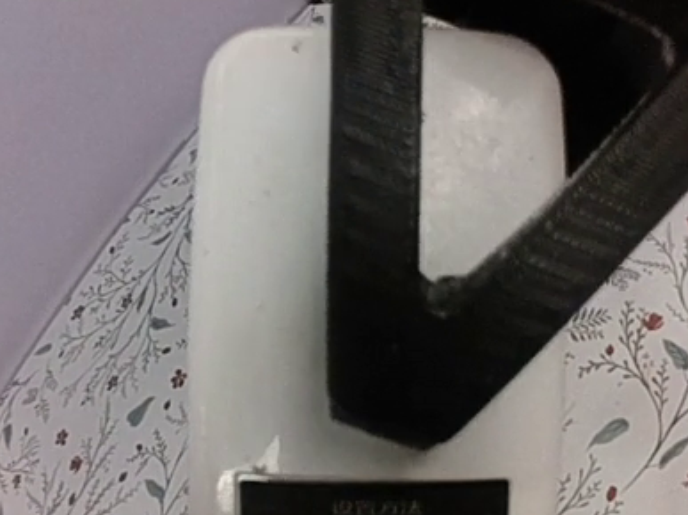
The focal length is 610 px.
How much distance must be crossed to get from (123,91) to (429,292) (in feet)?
2.220

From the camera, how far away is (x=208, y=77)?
0.086 m

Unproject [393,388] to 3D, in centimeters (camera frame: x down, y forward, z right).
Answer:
(1.4, 6.6, 0.5)

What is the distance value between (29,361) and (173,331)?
0.212 m

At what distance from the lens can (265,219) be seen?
3.18 inches

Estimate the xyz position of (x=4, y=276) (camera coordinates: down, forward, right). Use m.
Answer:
(0.020, 0.593, -0.371)

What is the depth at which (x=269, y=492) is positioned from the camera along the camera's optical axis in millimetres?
76

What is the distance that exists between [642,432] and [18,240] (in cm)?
61.2

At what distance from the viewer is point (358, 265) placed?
65 mm

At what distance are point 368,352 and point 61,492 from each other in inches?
19.87

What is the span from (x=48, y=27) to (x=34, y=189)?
176 mm

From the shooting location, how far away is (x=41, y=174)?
605mm

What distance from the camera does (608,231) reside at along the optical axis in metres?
0.061

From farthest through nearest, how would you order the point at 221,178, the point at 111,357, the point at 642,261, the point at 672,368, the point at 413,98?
the point at 111,357, the point at 642,261, the point at 672,368, the point at 221,178, the point at 413,98

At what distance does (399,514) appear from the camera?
74 mm

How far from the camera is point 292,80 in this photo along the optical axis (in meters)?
0.083

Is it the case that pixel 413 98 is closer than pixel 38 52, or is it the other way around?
pixel 413 98

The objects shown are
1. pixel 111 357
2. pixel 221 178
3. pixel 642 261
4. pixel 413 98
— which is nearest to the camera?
pixel 413 98

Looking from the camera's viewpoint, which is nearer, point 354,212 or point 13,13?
point 354,212

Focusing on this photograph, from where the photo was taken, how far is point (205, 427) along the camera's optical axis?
0.078 m

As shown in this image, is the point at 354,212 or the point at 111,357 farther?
the point at 111,357

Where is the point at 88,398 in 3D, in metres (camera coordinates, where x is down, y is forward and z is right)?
(0.129, 0.513, -0.235)
